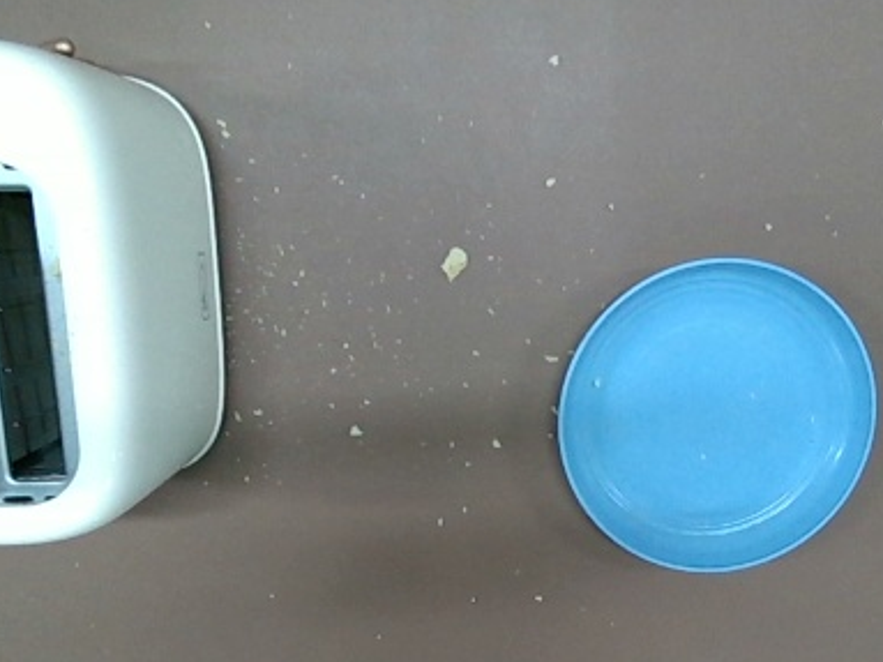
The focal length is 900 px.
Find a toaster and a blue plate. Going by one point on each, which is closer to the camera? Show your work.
Toaster: pixel (58, 169), depth ~ 37.5 cm
Blue plate: pixel (720, 388), depth ~ 56.8 cm
Depths: 37.5 < 56.8
Closer to the camera: toaster
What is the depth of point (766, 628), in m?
0.61
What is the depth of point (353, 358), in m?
0.56
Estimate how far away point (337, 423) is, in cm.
56.6
